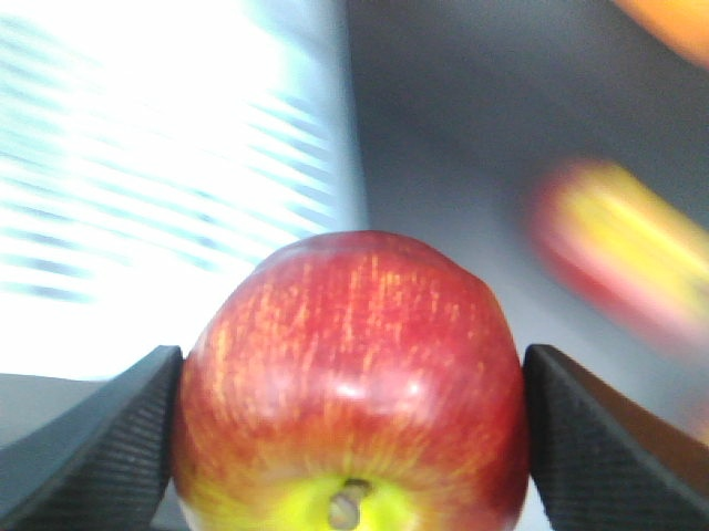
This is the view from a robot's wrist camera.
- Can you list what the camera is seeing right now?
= A red apple between two dark gripper fingers, a white slotted container, and some blurry red, yellow and orange objects on a dark surface.
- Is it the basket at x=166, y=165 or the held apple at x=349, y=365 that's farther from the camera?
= basket
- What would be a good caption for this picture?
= A robot gripper holds a shiny red apple near a white slotted container.
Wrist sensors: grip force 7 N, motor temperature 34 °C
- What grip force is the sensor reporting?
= 7 N
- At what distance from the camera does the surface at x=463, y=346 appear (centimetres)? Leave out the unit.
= 10.6
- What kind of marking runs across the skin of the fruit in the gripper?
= Fine yellowish streaks and speckles
